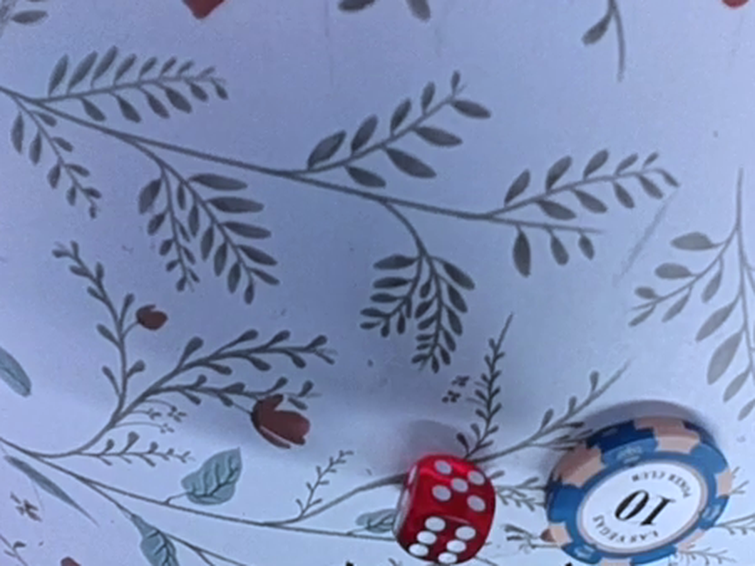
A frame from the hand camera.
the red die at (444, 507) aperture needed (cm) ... 1.8
